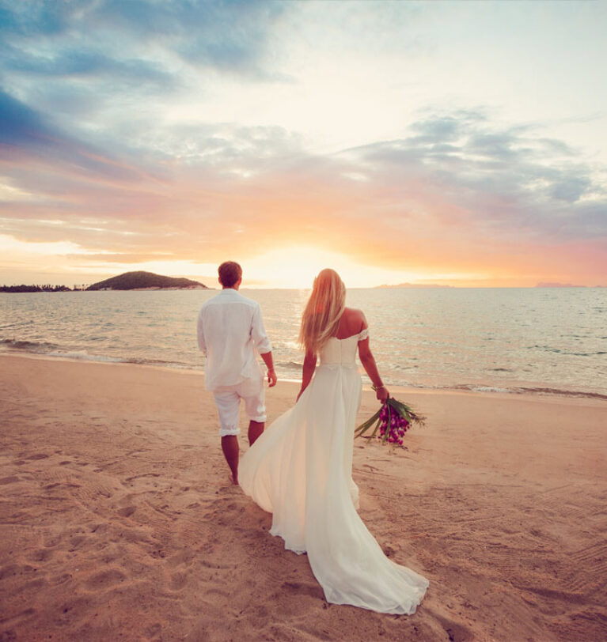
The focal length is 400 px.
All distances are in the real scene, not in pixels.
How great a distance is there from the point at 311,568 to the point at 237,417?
1929 millimetres

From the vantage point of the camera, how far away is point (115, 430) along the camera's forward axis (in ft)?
22.6

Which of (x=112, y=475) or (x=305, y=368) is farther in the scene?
(x=112, y=475)

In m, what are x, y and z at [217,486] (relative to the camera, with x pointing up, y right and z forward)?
(-2.06, -1.07, 4.91)

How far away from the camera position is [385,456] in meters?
6.17

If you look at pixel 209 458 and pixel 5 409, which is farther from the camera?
pixel 5 409

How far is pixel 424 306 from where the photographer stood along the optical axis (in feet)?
258

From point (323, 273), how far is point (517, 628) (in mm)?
3095

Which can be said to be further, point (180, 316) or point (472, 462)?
point (180, 316)

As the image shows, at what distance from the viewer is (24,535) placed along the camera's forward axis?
12.0 feet

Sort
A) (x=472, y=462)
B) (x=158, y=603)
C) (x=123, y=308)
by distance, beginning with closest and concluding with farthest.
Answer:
(x=158, y=603)
(x=472, y=462)
(x=123, y=308)

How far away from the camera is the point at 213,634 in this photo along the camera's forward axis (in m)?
2.70

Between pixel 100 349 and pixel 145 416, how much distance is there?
620 inches

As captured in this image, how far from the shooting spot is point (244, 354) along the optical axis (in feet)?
14.7

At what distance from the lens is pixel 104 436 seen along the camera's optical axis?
21.6 feet

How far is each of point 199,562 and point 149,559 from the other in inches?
17.2

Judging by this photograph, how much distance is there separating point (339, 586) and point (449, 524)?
67.1 inches

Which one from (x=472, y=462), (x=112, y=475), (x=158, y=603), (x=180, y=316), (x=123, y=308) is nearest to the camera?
(x=158, y=603)

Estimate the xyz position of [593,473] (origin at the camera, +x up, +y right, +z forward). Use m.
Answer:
(-2.22, 4.21, 5.76)

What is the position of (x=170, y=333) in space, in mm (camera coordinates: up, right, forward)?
(-932, -10107, 30078)

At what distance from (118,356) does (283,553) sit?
17.8m

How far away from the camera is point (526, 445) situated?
695 cm

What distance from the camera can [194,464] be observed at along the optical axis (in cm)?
560
